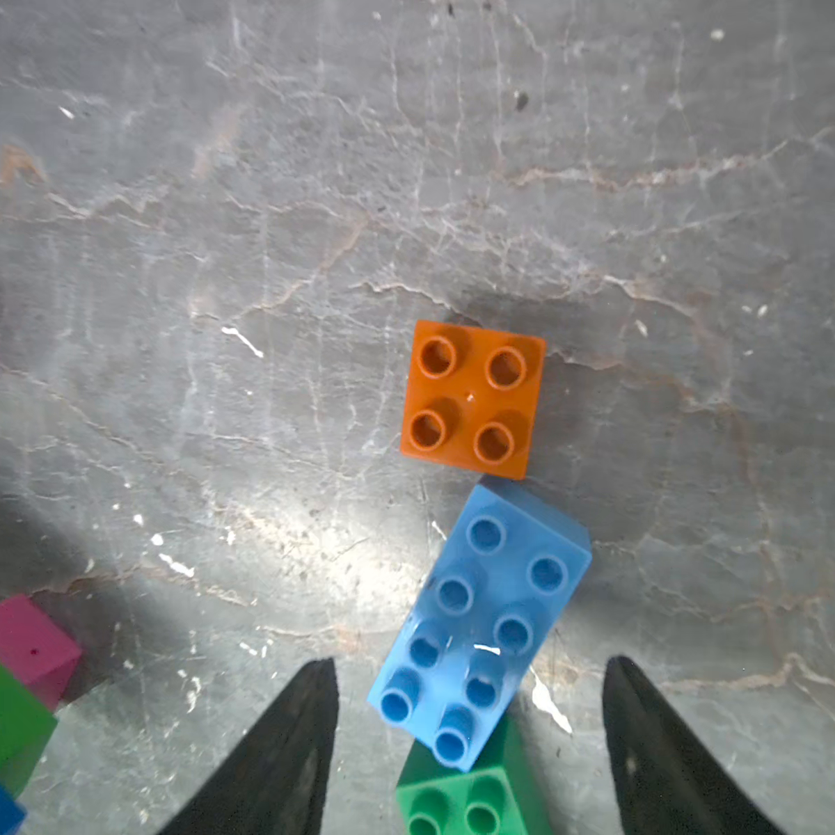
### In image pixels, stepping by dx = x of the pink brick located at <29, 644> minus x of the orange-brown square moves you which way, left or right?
left

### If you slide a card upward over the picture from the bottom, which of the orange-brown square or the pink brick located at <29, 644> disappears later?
the orange-brown square

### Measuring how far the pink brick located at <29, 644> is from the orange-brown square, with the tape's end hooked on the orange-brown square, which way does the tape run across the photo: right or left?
left

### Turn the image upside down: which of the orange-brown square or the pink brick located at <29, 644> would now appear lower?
the orange-brown square

